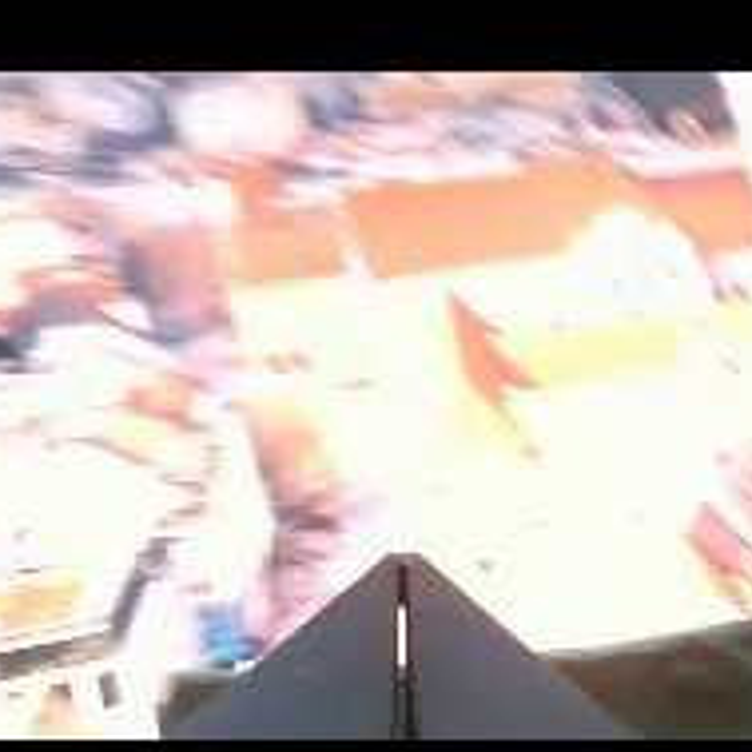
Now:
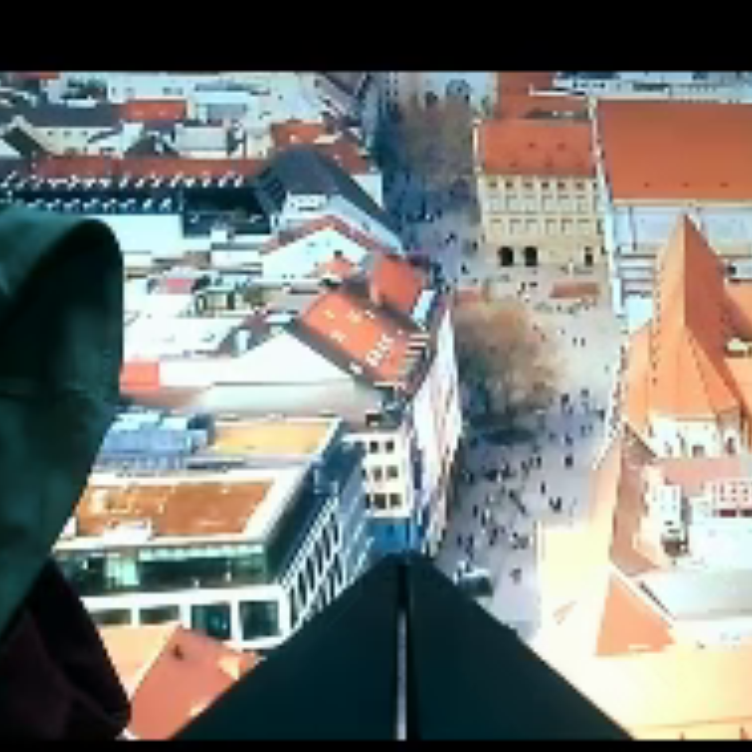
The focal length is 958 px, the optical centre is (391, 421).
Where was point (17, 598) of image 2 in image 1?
out of view
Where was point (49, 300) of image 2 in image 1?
out of view
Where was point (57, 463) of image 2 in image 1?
out of view
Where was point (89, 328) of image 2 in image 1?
out of view
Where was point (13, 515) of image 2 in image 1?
out of view
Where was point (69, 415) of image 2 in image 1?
out of view
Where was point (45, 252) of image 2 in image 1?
out of view
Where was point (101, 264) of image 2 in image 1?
out of view
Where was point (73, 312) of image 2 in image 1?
out of view
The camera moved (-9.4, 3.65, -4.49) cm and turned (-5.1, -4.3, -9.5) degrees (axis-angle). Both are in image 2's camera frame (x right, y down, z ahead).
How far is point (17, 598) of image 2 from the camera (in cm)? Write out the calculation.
Match in image 1: out of view, so can't triangulate
Estimated depth ≈ 39.5 cm
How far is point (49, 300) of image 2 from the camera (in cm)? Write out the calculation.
Match in image 1: out of view, so can't triangulate
Estimated depth ≈ 44.4 cm
